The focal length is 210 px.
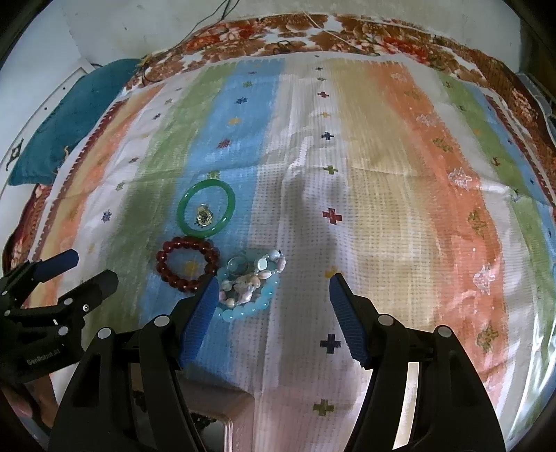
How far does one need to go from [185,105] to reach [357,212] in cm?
38.7

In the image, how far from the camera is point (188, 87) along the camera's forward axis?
1.295 ft

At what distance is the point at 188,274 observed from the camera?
0.666ft

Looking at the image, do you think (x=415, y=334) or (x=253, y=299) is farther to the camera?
(x=253, y=299)

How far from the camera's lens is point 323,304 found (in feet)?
0.545

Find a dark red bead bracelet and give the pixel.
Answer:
(187, 265)

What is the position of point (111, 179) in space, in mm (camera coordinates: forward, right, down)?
(295, -301, -86)

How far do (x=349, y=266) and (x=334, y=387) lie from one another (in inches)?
4.18

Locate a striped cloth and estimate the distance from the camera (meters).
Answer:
(382,174), 0.215 meters

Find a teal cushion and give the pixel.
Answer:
[66, 128]

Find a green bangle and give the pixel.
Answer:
[206, 209]

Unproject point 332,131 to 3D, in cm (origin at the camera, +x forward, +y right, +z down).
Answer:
(25.5, 7.2, -12.5)

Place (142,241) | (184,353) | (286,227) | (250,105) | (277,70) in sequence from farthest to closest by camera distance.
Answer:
(277,70), (250,105), (142,241), (286,227), (184,353)

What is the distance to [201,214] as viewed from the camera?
0.232m

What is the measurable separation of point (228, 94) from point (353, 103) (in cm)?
23.1

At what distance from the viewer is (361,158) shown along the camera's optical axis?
228 mm

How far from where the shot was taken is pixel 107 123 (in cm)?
43.4

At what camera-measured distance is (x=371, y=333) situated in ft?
0.229

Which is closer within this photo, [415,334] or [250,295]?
[415,334]

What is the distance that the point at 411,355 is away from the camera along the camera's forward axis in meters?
0.061

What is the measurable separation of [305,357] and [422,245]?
15.1cm

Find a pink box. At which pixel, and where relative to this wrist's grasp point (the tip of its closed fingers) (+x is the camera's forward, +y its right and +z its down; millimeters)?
(222, 402), offset (3, -48, 113)
